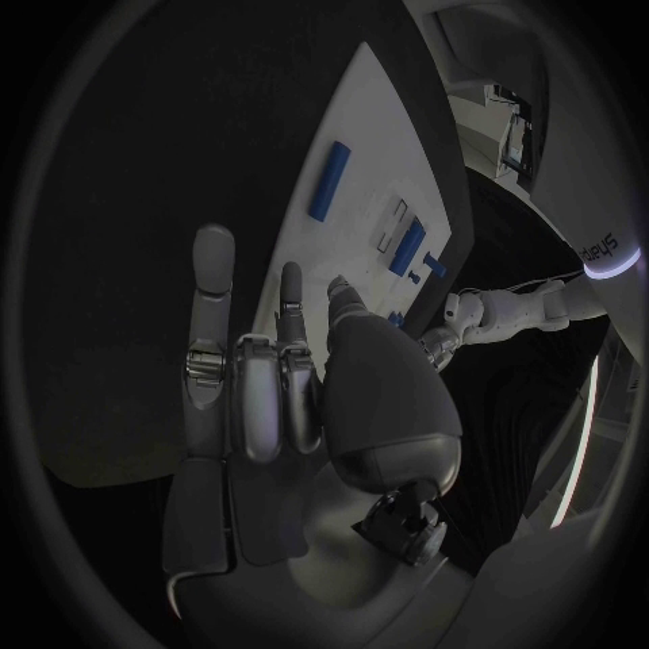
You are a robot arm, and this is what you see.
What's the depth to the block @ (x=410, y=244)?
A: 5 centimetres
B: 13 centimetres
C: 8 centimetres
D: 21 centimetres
D

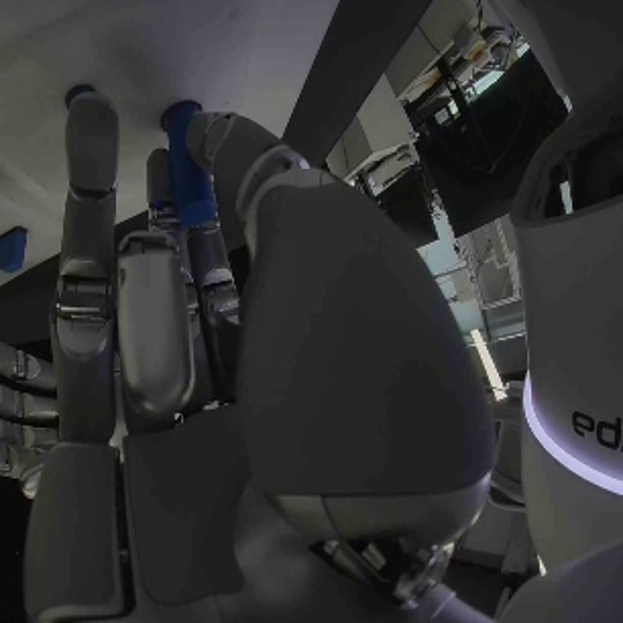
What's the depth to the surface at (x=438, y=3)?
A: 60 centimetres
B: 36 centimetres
A

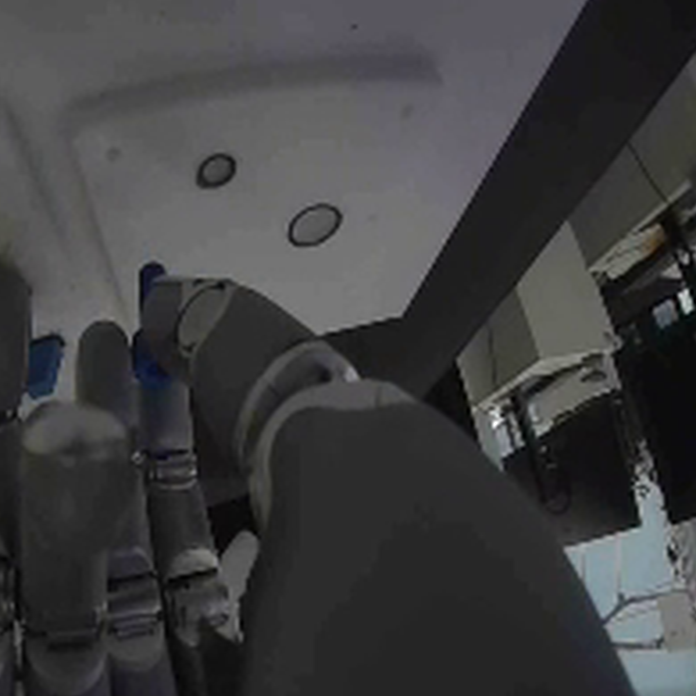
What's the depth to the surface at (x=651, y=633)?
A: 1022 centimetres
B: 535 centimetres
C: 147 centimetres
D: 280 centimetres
D

